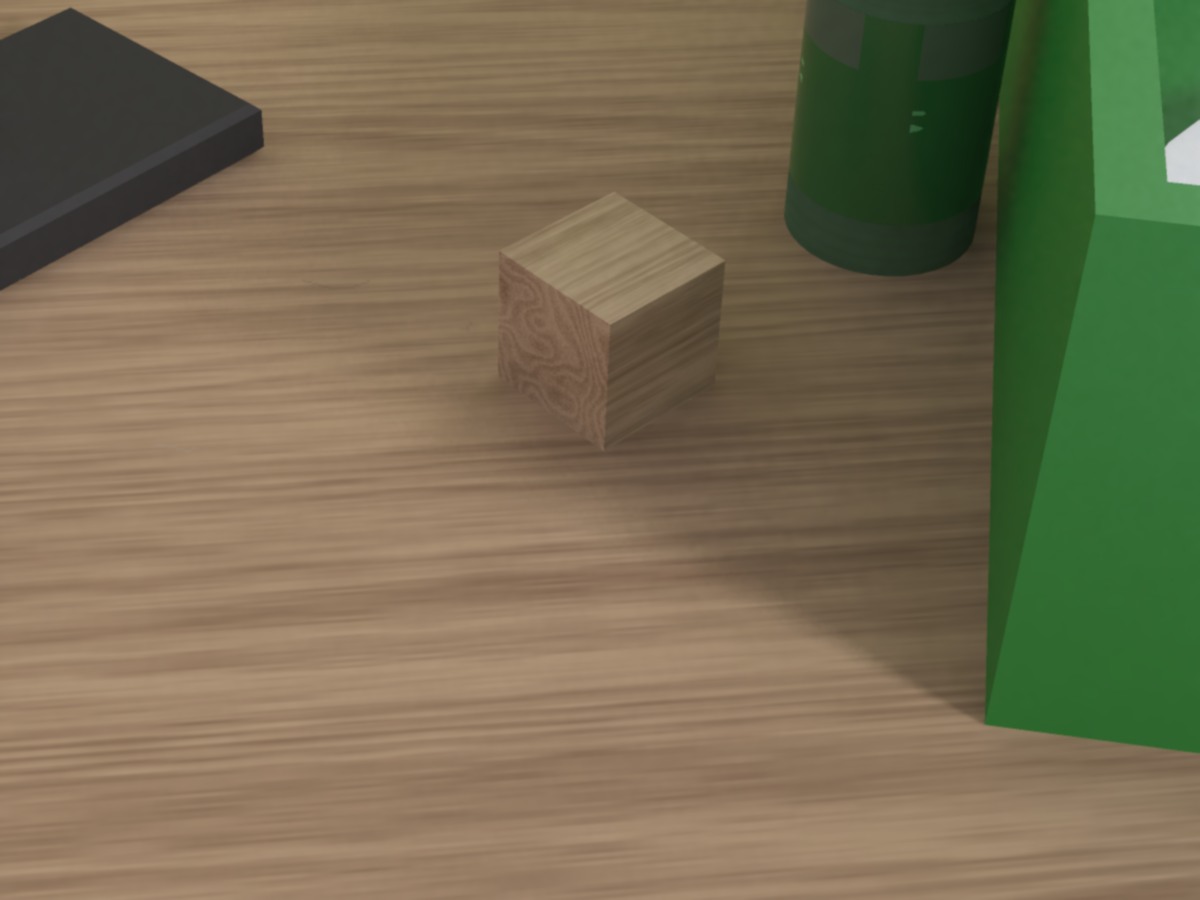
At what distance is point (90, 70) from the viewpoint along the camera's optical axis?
22.69 inches

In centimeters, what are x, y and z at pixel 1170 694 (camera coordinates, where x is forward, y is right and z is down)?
(42.2, 10.8, 4.6)

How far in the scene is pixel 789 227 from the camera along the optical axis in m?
0.56

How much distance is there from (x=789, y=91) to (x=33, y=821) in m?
0.30

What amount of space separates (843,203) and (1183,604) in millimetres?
163

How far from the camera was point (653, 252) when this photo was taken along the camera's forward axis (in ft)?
1.61

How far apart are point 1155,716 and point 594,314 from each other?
0.14 m

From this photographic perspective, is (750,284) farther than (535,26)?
No

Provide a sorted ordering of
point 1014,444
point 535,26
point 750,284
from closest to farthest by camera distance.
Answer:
1. point 1014,444
2. point 750,284
3. point 535,26

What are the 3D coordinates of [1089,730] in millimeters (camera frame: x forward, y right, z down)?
(432, 94, 54)

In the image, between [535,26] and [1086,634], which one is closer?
[1086,634]

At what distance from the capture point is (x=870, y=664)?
1.464 feet

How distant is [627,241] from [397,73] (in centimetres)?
14.3

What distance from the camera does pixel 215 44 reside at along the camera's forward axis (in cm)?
61.7

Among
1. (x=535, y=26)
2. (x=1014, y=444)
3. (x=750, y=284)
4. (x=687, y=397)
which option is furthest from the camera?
(x=535, y=26)

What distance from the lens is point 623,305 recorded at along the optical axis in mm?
475

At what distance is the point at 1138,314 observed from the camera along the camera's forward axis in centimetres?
36.8

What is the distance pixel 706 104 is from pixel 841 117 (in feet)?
0.28

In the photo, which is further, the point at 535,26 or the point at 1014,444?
the point at 535,26

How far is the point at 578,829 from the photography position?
41.2cm

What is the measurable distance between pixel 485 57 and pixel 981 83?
0.16 metres

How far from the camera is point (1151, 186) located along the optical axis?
363 millimetres

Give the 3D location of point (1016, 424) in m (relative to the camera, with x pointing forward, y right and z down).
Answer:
(0.446, 0.083, -0.005)
